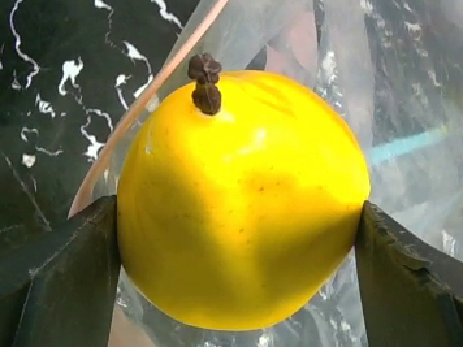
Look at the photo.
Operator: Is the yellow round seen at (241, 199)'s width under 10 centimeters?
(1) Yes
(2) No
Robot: (1) Yes
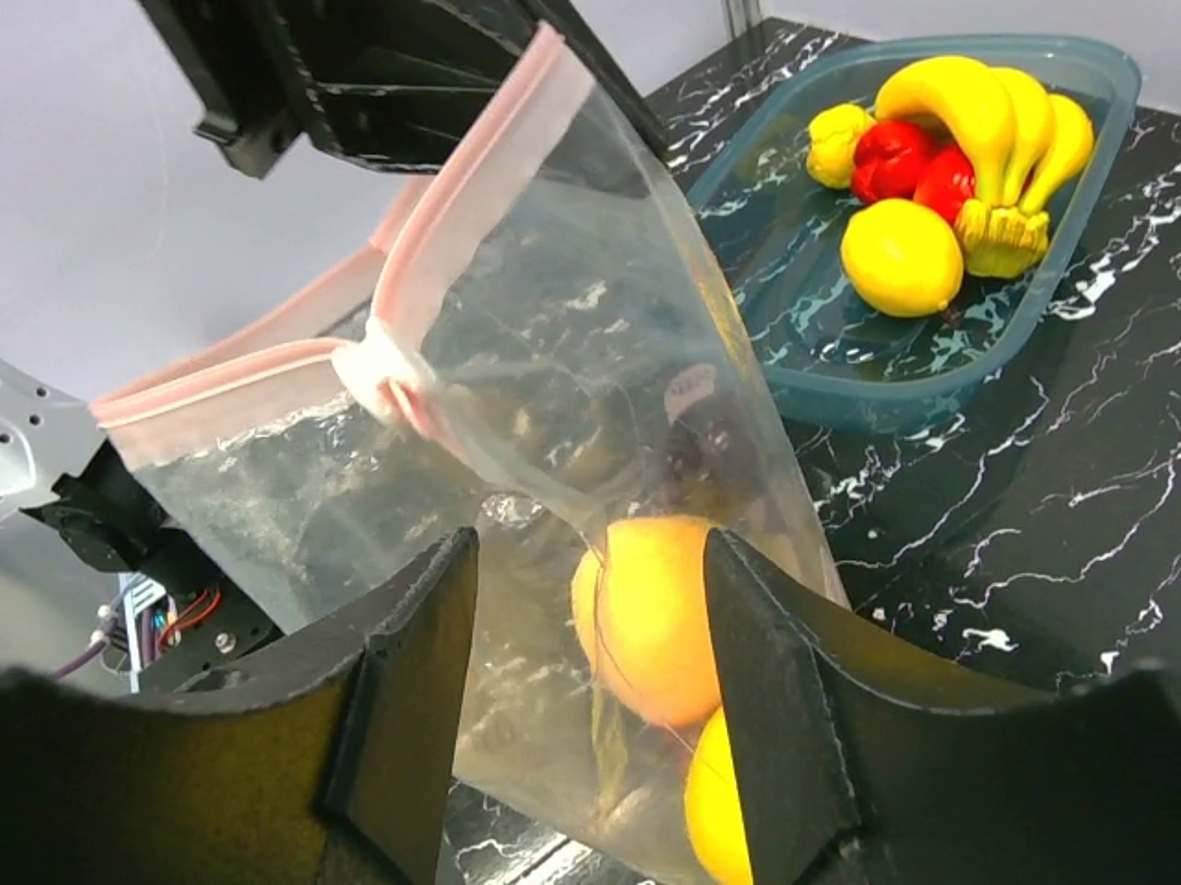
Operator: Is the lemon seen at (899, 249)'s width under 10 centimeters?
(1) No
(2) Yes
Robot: (2) Yes
